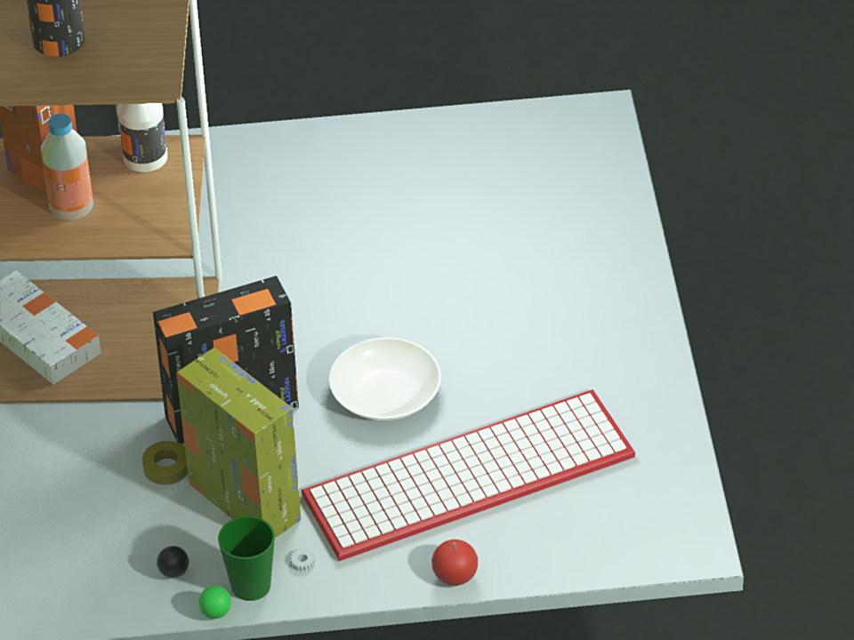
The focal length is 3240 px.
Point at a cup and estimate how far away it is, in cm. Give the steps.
Position in the image: (248, 556)
Edge pixels: (246, 516), (246, 600)
Span in the image = 600 - 516 = 84 px
Physical span ≈ 11.1 cm
Distance from the camera = focal length × physical span / span in the image = 3240 × 11.1 / 84 = 428.1 cm
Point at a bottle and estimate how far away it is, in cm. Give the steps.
Position in the image: (142, 136)
Edge pixels: (121, 139), (164, 134)
Span in the image = √((164 - 121)² + (139 - 134)²) = 43 px
Physical span ≈ 5.8 cm
Distance from the camera = focal length × physical span / span in the image = 3240 × 5.8 / 43 = 437.0 cm
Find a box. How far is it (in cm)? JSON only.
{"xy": [234, 332], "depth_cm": 430.4}
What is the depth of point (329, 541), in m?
4.270
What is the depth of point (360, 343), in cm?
448.9
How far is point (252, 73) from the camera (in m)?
5.949
